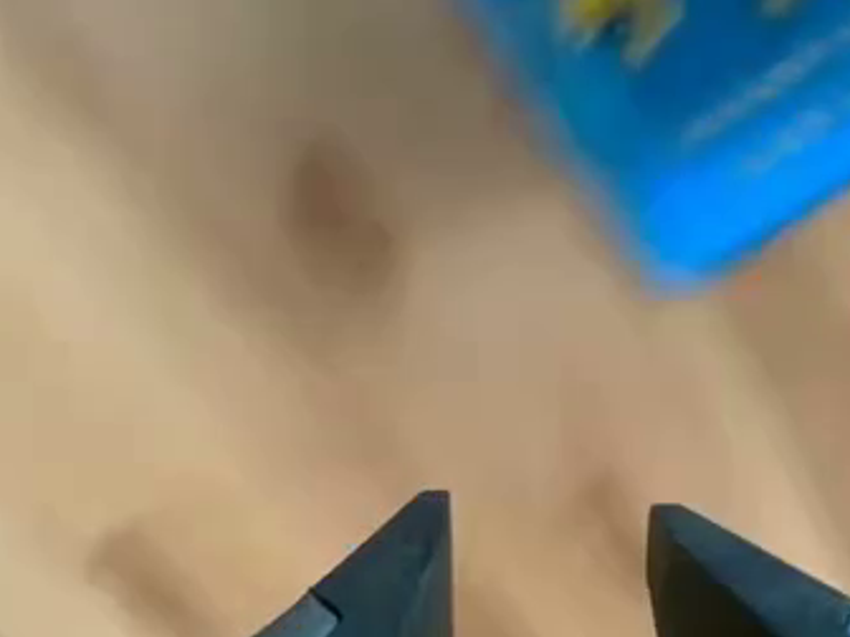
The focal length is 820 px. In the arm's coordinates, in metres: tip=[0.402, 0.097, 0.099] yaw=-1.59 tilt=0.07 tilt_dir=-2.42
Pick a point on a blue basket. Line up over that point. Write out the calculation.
Blue basket: pixel (808, 64)
Going straight down, the gripper lands at: (512, 296)
Error right in the image ~ 0.061 m
Error up in the image ~ 0.054 m
Image right, in the arm's axes = (cos(yaw), sin(yaw)) = (cos(-1.59), sin(-1.59)) = (-0.019, -1.000)
Image up, in the arm's axes = (-sin(yaw), cos(yaw)) = (1.000, -0.019)
Move = error right * image right + error up * image up = 0.061 * (-0.019, -1.000) + 0.054 * (1.000, -0.019) = (0.053, -0.062) m
Target = tip + move = (0.402, 0.097) + (0.053, -0.062) = (0.455, 0.035) m
Distance to move = sqrt(0.053**2 + (-0.062)**2) = 0.082 m
Already lined up (within 0.02 m)? 0.082 >= 0.02, so no
